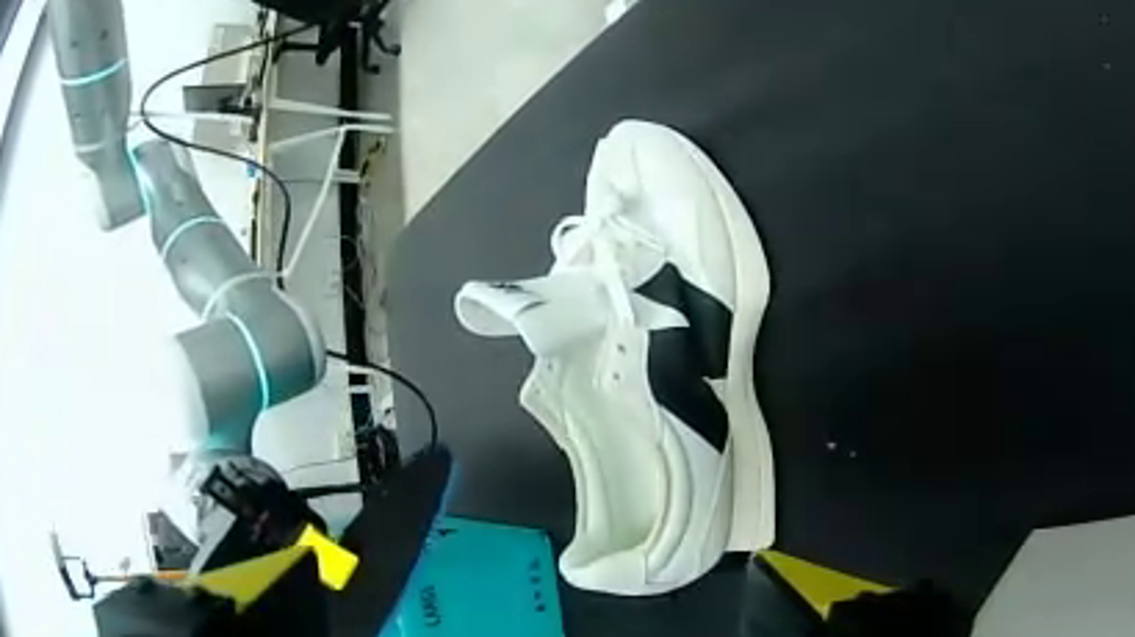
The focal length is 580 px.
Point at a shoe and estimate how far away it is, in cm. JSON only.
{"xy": [643, 314], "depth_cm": 29.5}
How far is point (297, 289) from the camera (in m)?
3.297
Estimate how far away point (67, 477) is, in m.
2.342
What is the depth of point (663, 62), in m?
0.385
